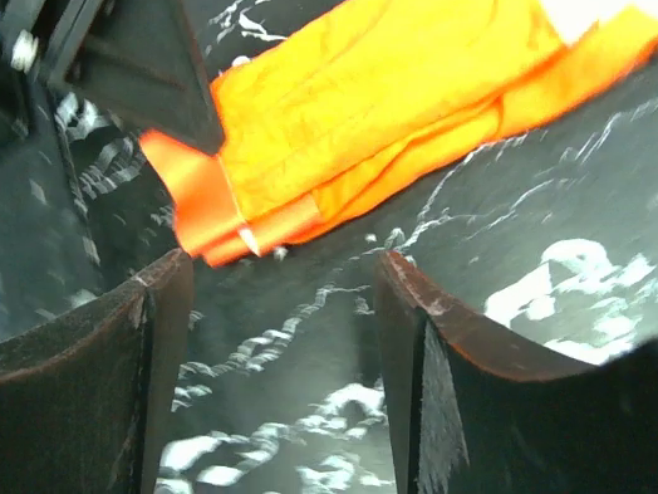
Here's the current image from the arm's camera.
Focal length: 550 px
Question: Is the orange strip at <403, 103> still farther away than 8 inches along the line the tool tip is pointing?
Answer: No.

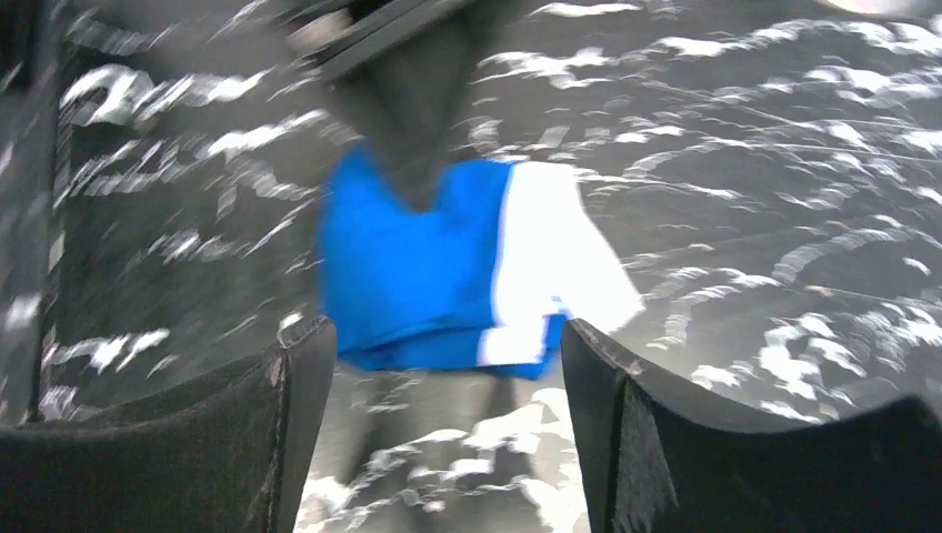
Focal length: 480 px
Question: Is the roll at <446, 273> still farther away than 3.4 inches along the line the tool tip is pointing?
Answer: No.

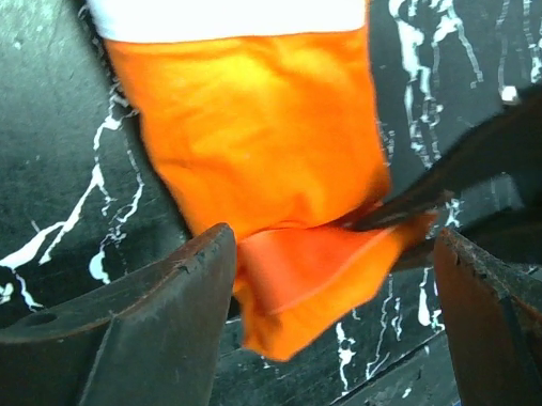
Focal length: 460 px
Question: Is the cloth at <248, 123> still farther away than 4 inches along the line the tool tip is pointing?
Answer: No.

